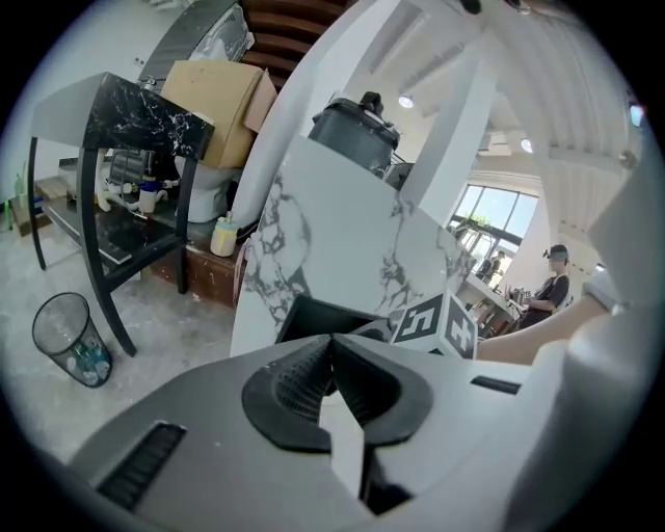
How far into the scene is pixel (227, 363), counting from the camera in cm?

6.3cm

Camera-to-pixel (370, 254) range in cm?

24.0cm

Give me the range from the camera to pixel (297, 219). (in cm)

20.3cm

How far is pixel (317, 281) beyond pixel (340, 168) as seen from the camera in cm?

6.9cm

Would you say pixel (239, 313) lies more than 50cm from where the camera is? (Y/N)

N

